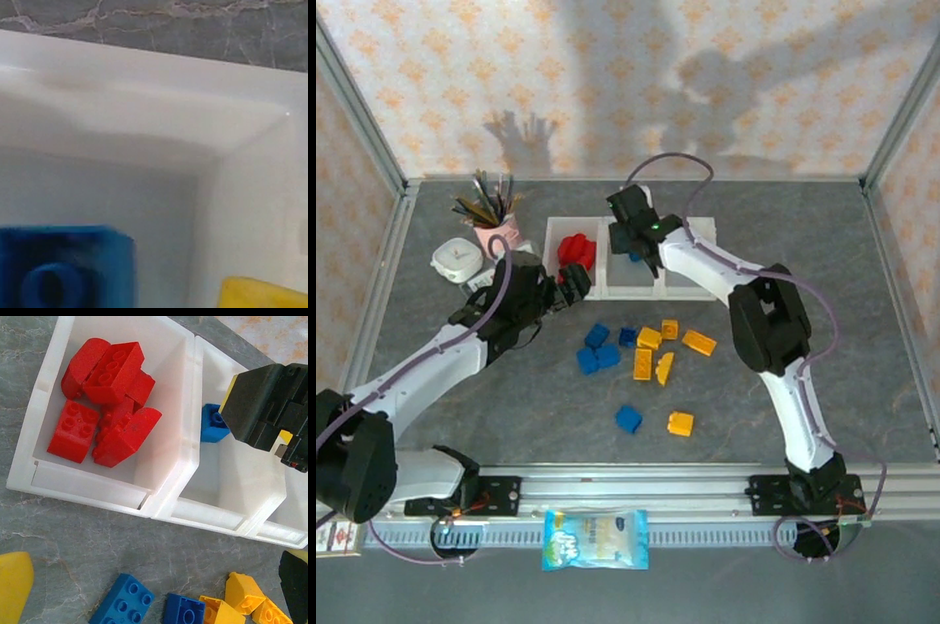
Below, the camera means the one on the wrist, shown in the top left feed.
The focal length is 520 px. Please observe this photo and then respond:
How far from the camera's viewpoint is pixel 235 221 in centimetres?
14.0

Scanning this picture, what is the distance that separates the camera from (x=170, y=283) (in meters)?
0.178

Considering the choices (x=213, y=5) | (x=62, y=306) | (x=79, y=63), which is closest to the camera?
(x=79, y=63)

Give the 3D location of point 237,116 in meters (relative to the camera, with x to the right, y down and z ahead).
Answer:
(0.018, -0.009, 0.121)

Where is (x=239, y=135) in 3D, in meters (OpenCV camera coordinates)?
(0.020, -0.005, 0.132)

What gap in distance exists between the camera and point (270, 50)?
20.7 centimetres

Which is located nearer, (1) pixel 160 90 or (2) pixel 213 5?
(1) pixel 160 90

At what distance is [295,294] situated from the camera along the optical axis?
0.294ft

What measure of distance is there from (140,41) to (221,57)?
0.103 ft

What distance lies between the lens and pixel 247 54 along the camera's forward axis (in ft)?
0.673

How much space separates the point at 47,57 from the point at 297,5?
0.448ft

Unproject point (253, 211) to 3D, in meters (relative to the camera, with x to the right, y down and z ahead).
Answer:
(0.023, 0.013, 0.130)

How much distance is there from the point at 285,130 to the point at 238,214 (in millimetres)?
31

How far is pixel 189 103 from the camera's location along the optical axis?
0.117m

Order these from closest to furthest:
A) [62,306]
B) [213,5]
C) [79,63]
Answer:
[79,63] → [62,306] → [213,5]

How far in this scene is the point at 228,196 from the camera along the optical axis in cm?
14.7

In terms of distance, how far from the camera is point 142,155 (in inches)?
6.30

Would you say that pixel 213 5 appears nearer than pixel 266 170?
No

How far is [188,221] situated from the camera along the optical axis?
7.11 inches

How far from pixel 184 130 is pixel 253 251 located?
0.033 metres

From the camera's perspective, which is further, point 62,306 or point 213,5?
point 213,5

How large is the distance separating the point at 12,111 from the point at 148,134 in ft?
0.119

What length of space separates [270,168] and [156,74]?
3.4 cm
